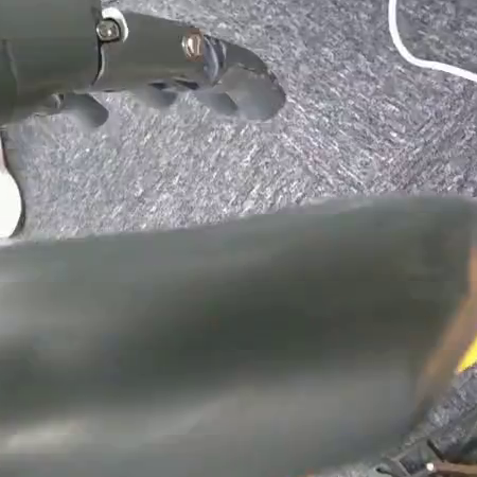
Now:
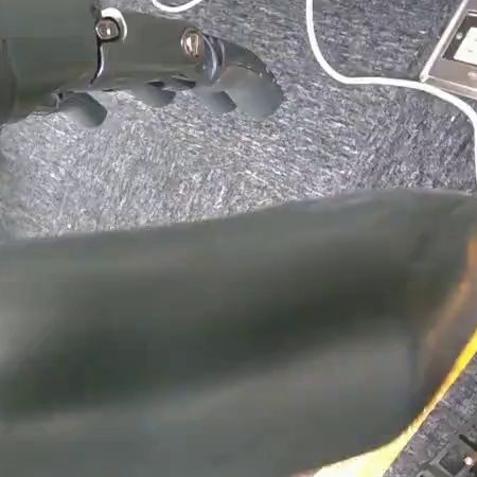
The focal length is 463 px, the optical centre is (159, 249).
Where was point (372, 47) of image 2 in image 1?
[453, 30]
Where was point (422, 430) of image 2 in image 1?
hidden
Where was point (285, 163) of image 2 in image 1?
[325, 135]
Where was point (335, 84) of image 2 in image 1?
[401, 62]
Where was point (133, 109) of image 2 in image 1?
hidden
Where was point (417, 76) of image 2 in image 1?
out of view
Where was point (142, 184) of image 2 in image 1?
[172, 124]
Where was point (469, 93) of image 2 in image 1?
out of view
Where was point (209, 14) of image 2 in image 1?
out of view
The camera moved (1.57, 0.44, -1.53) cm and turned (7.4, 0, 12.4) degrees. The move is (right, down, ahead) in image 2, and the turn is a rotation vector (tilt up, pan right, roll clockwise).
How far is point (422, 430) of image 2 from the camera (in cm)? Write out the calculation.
Match in image 1: hidden, so can't triangulate
Depth: about 49.9 cm
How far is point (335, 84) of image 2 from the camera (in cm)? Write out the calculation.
Match in image 1: (401, 62)
Lens distortion: small
With the camera's turn undone = (401, 62) rotated by (-7.4, 0, -12.4) degrees = (352, 84)
Parallax in x = 352 - 335 = 17 px
Pixels from centre = 352 - 159 = 193 px
Depth = (focal length * move right - pixels from centre * move ahead) / parallax = (463 * 1.57 - 193 * (-1.53)) / 17 = (726.91 - (-295.29)) / 17 = 1022.2 / 17 = 60.1 cm
